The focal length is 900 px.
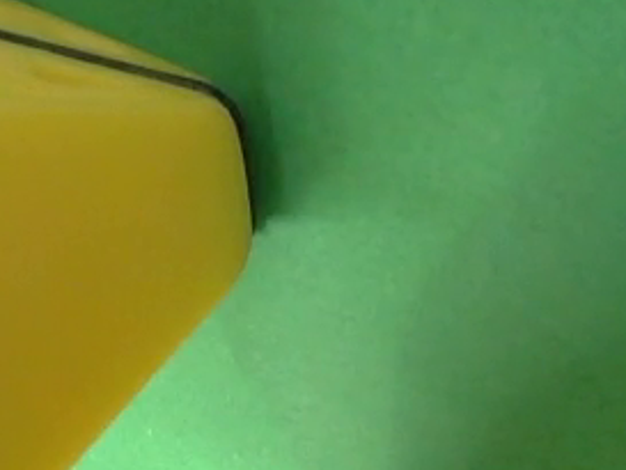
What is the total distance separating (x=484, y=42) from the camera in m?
0.064

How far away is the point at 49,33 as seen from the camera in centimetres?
7.9

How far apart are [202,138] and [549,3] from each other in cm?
2.8

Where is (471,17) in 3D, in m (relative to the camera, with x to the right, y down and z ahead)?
(0.011, -0.015, 0.064)

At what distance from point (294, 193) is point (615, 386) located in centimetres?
3.2

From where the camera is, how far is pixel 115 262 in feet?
0.213

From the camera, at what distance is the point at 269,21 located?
0.074 meters

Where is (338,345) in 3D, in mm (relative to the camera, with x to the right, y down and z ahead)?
(2, 10, 83)

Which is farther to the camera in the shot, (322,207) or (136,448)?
(136,448)

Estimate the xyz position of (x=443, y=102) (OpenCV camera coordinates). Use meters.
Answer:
(0.010, -0.010, 0.068)

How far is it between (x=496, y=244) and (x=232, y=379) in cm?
3.5

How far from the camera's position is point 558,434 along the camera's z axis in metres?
0.072

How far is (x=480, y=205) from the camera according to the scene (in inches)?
2.73

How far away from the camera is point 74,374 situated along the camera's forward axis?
0.063 meters

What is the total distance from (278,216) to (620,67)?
34 millimetres

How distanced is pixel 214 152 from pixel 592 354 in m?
0.034

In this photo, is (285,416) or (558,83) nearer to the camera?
(558,83)

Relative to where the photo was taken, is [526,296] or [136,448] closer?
[526,296]

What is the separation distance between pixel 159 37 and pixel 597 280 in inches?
1.69

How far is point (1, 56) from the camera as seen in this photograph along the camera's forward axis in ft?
0.215

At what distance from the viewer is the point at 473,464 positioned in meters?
0.078
